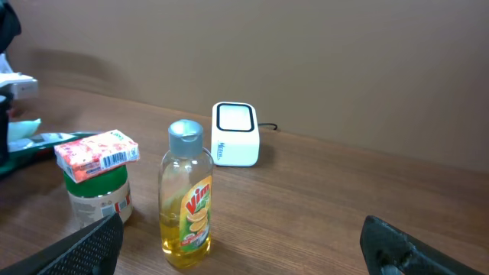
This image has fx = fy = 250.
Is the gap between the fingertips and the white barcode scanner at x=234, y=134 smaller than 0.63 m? yes
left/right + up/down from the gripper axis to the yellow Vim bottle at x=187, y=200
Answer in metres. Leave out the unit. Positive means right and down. [-0.052, 0.081]
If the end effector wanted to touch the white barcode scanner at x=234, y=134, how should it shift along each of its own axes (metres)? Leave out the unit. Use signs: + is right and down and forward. [-0.016, 0.114, 0.347]
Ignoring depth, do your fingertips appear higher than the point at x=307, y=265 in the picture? yes
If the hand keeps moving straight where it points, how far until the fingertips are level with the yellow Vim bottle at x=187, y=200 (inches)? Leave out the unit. 4.6
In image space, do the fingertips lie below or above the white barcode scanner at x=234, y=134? below
